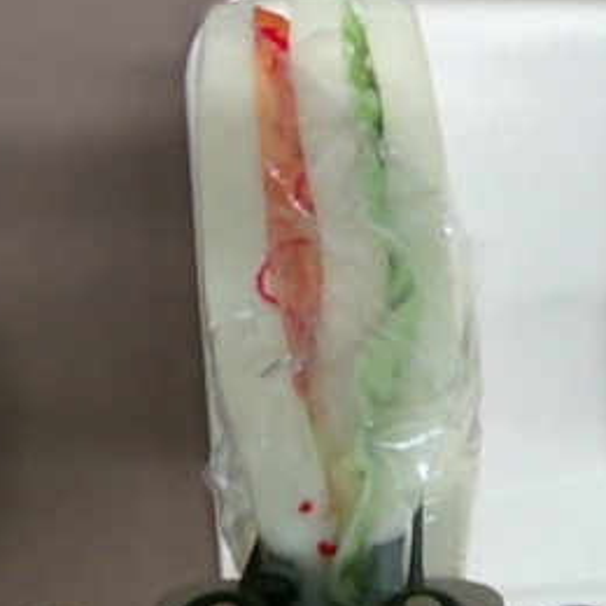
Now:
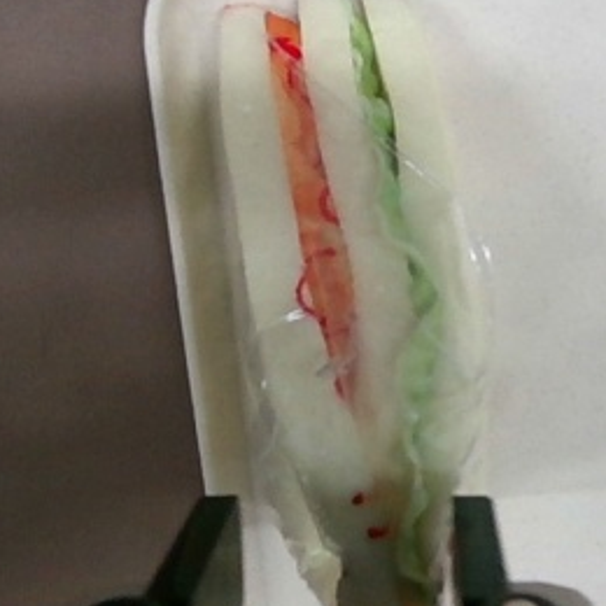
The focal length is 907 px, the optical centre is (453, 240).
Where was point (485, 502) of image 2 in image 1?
on the gripper
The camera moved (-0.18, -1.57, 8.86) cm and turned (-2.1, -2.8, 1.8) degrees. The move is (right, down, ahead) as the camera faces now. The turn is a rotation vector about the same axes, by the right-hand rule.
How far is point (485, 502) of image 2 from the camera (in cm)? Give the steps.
Match in image 1: it moves with the camera, so can't triangulate
Depth by eye ≈ 15.2 cm
